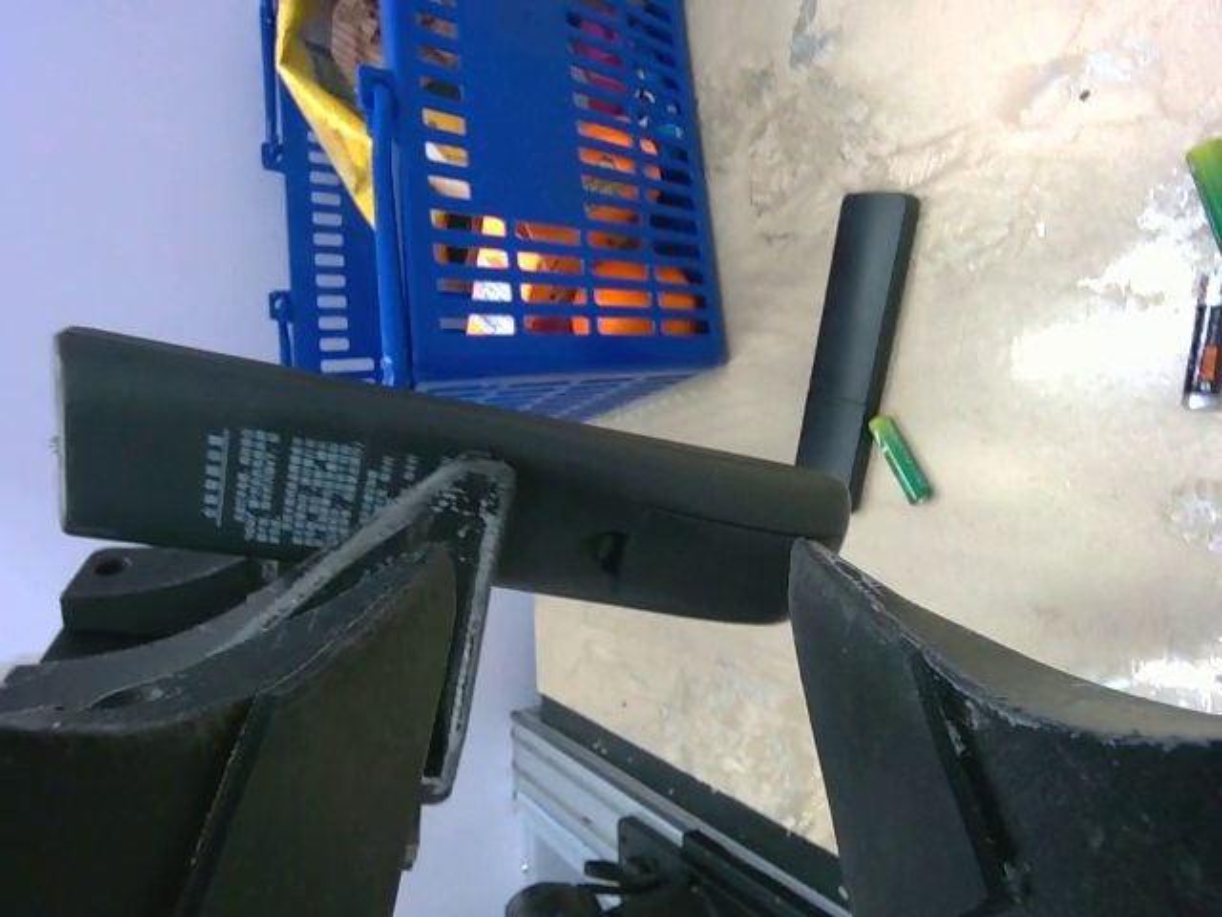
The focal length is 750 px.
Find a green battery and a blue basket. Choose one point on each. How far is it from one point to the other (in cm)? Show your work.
Green battery: at (884, 430), depth ~ 34.0 cm
Blue basket: at (575, 144), depth ~ 38.9 cm
Difference in the image plane ~ 20.9 cm
Depth difference = 38.9 - 34.0 = 4.9 cm
Straight-line distance = sqrt(difference in the image plane**2 + depth difference**2) = sqrt(20.9**2 + 4.9**2) = 21.5 cm
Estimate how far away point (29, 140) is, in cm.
50.7
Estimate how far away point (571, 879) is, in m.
0.62
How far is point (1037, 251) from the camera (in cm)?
28.7
